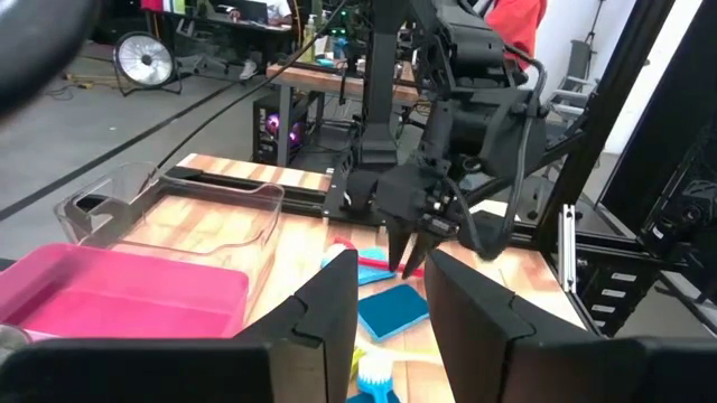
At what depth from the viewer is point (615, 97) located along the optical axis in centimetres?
54.1

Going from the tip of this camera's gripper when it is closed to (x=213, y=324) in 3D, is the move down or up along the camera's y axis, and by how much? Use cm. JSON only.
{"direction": "down", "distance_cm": 12.6}

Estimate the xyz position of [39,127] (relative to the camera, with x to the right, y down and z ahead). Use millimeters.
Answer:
(-2423, -589, 2708)

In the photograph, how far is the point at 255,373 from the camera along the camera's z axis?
0.036 metres

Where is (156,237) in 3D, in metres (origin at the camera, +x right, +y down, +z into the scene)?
(-0.320, 0.052, 0.565)

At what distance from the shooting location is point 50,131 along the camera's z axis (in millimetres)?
2684

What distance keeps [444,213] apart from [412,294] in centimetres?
19.0

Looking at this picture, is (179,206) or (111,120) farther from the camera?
(111,120)

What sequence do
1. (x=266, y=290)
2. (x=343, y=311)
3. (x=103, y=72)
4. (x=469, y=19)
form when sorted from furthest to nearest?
(x=103, y=72), (x=266, y=290), (x=469, y=19), (x=343, y=311)

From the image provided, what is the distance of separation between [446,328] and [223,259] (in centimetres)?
51.4

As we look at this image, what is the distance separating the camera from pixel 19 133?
258.3cm

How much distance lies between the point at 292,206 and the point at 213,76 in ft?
14.335

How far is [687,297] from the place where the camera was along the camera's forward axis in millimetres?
2004

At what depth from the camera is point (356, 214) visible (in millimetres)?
667

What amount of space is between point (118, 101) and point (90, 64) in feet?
4.059

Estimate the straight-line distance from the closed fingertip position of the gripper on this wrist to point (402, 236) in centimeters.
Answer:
32.1

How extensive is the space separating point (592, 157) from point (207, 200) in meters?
0.672

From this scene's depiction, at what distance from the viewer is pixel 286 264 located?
0.556 m

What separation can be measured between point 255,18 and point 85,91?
1.792 meters

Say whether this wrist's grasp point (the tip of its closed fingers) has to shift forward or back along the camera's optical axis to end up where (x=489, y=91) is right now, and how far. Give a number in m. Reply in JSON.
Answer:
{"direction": "forward", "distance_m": 0.228}

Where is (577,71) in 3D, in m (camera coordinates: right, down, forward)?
(2.164, -1.338, 3.588)

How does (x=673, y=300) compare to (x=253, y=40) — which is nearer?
(x=673, y=300)

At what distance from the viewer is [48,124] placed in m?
2.766

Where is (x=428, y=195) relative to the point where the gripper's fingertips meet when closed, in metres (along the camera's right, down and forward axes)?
(0.059, -0.029, 0.262)

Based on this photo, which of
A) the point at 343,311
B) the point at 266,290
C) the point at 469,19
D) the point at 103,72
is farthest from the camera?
the point at 103,72

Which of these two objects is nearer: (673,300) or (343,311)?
(343,311)

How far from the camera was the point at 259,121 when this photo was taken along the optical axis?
239.8 centimetres
